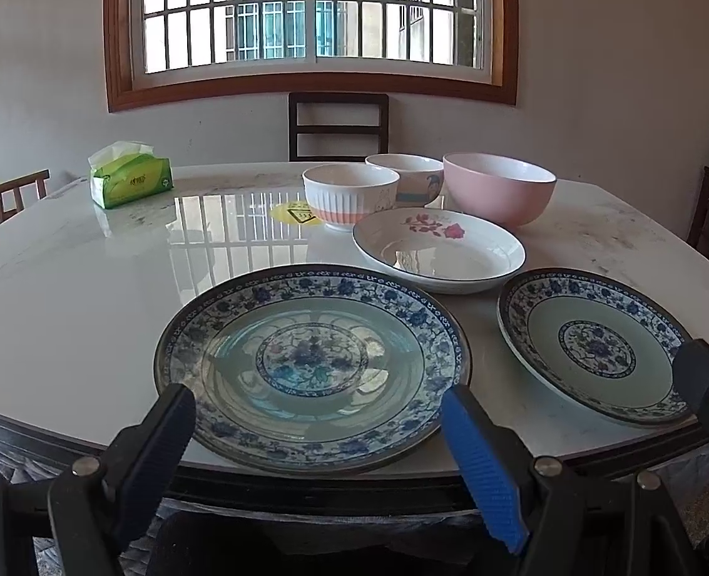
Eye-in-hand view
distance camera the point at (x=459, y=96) Roughly 123.6 cm.
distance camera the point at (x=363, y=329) Roughly 25.9 cm.
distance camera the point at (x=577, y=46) Roughly 114.1 cm.
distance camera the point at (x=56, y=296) Roughly 29.7 cm.
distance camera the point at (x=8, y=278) Roughly 32.0 cm.
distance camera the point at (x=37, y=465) Roughly 17.0 cm.
